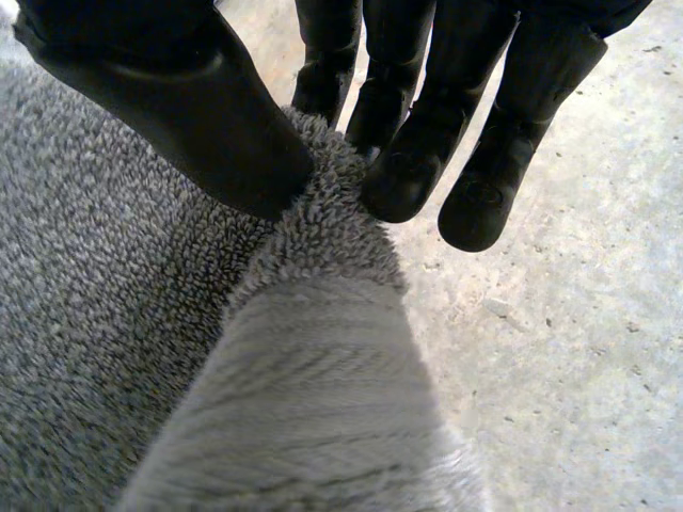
(1) Estimate depth: the spot at (596,326). [cm] Reply in plain English.
Solution: Depth: 59.3 cm.
(2) Say how far the spot at (551,296) is from the spot at (491,272). [cm] Reply in plain English.
Solution: Best guess: 9.0 cm.
(3) If I drew a straight line from the spot at (596,326) to the spot at (633,238), how long would it be in cm? Reply in plain English.
Solution: Just about 14.4 cm.
(4) In this picture, how far from the camera is the spot at (491,272) in cm? Reply in plain English.
Solution: That's 64.7 cm.
(5) What's the distance to the spot at (551,296) from the camera position in cm? Reply in plain English.
Solution: Roughly 61.8 cm.
(6) Estimate the true distance between the spot at (571,172) and the spot at (640,213). [cm] Reply in plain English.
Solution: The distance is about 11.4 cm.
